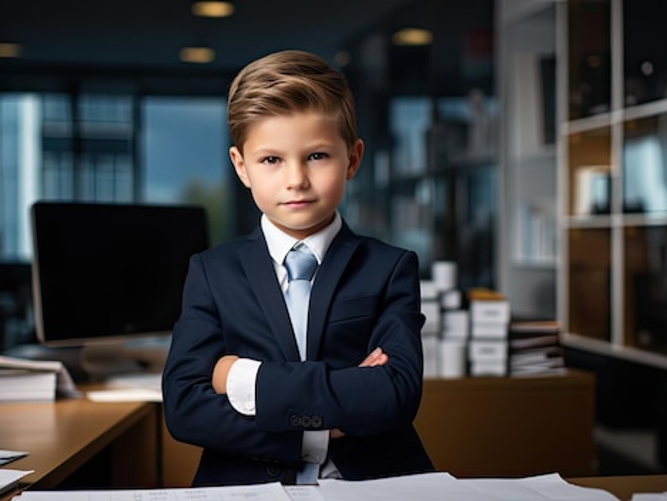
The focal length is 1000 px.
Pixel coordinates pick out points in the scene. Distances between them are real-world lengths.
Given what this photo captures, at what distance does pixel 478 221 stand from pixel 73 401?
347 cm

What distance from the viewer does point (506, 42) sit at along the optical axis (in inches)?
215

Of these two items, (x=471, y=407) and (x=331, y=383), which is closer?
(x=331, y=383)

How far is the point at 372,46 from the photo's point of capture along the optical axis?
5.39m

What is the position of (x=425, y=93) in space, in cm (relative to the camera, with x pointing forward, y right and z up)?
(540, 50, 85)

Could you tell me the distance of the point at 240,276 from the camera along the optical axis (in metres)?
1.49

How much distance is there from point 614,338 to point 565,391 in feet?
5.93

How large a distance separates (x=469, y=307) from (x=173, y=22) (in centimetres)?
304

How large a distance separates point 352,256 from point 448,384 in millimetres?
1282

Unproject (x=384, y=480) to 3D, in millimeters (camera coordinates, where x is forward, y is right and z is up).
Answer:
(1292, 65, -296)

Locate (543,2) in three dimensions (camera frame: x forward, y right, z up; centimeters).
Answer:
(510, 107, 126)

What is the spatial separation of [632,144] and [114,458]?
110 inches

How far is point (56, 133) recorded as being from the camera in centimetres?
522

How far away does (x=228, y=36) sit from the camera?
5342 millimetres

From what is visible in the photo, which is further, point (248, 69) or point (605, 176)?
point (605, 176)

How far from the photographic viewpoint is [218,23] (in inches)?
211

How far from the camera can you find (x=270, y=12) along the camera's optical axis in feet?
17.6

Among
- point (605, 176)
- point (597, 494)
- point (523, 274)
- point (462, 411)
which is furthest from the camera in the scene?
point (523, 274)

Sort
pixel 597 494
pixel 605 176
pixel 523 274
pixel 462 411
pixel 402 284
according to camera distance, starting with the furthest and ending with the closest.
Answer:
pixel 523 274, pixel 605 176, pixel 462 411, pixel 402 284, pixel 597 494

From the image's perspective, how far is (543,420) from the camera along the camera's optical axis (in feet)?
8.99

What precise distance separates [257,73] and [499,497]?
0.68 metres

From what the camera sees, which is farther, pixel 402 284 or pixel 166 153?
pixel 166 153

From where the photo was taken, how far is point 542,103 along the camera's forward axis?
5236 millimetres
